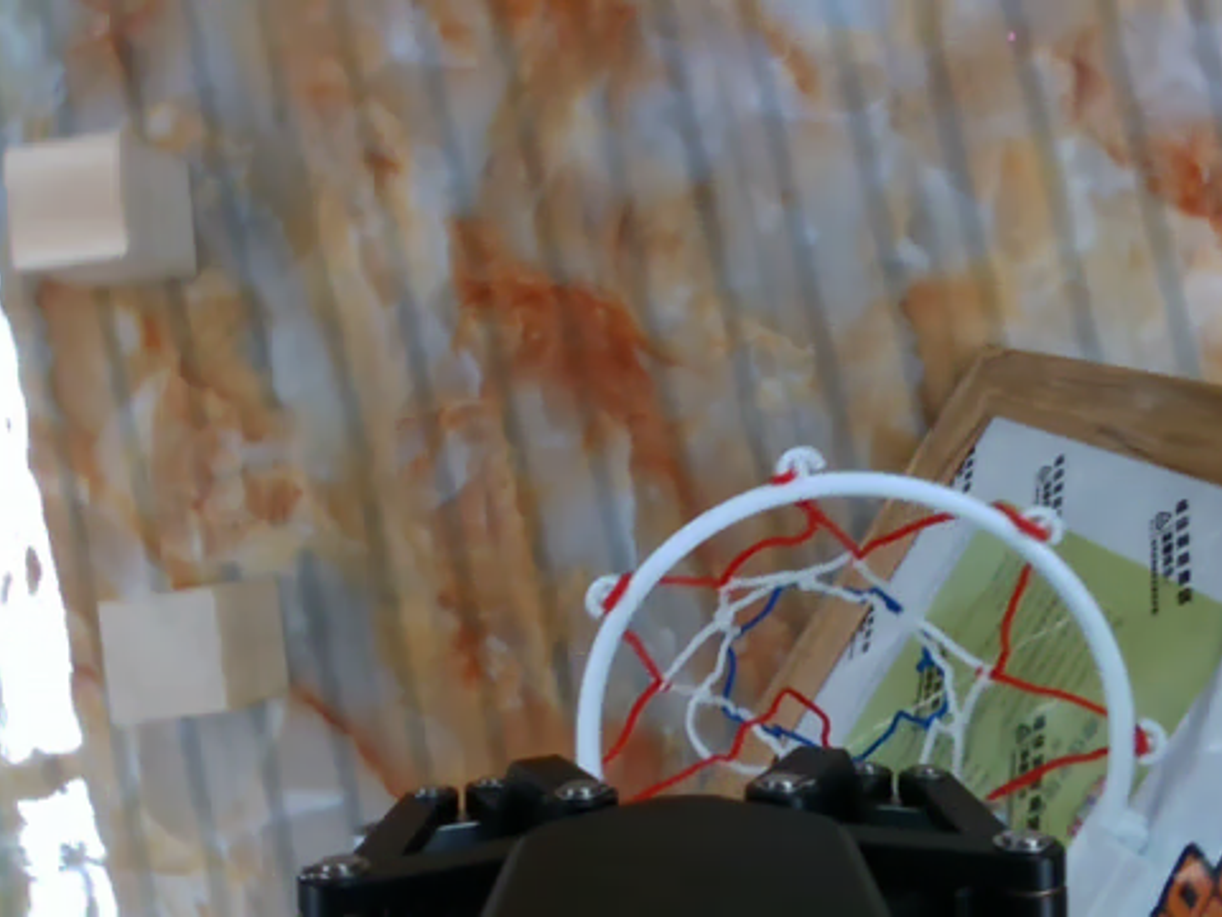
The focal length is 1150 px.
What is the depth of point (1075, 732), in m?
0.36
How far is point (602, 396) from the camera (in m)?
0.57
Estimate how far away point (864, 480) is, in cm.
29.2
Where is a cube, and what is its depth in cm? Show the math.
Location: (197, 663)
Edge pixels: (185, 591), (203, 715)
Size in pixels = sqrt((203 - 185)**2 + (715 - 591)**2) = 125 px
True size ~ 5.8 cm
Distance = focal length * true size / size in pixels = 1150 * 5.8 / 125 = 53.4 cm
